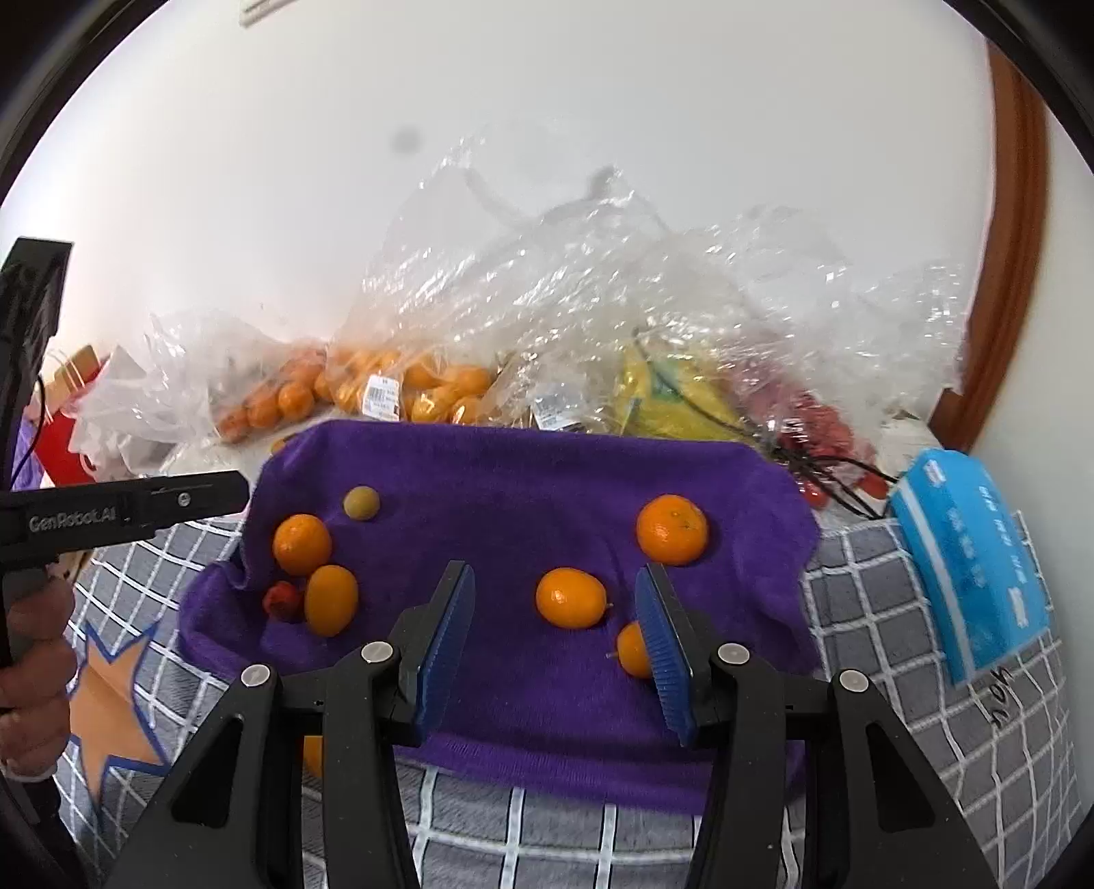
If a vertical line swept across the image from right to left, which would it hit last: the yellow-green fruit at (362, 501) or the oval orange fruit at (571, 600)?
The yellow-green fruit.
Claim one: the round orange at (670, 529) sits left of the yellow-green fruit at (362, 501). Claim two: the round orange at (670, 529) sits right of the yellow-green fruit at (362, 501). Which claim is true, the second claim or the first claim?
The second claim.
